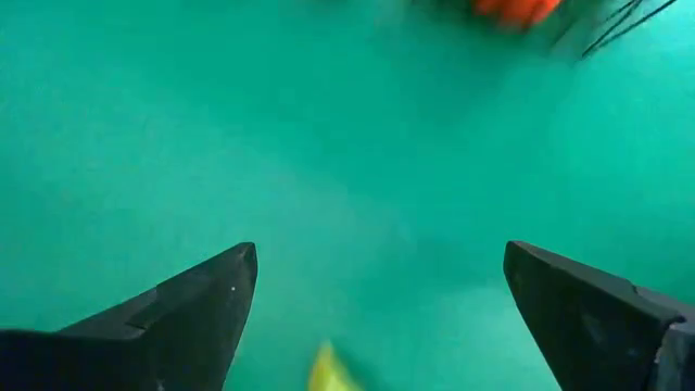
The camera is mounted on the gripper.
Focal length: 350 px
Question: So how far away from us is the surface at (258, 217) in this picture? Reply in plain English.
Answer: Roughly 32.3cm.

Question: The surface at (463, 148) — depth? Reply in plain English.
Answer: Close to 30.1cm.

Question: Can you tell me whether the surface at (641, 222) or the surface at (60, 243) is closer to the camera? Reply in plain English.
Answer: the surface at (641, 222)

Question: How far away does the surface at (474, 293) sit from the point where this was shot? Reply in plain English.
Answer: I'd estimate 28.3cm.

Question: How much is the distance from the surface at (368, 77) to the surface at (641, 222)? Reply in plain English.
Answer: Roughly 25.1cm.

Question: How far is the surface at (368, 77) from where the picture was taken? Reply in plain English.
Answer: 32.5cm, roughly.

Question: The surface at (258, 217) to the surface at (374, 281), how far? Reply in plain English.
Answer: approx 11.9cm

